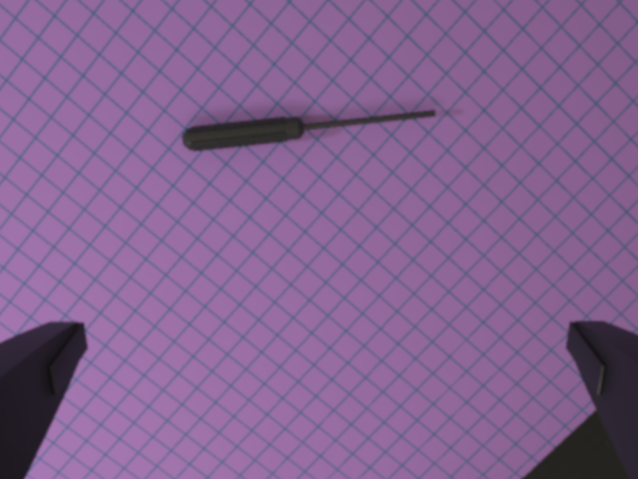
How far is the screwdriver located at (272,130) from where the picture was taken (centimeters)?
Answer: around 37.8 cm
How far from the camera would you say pixel (407,353) is (centimeters)?
Answer: around 42.0 cm
Tell me the distance between the camera and pixel (216,95). Report lengths in centimeters.
Answer: around 38.6 cm
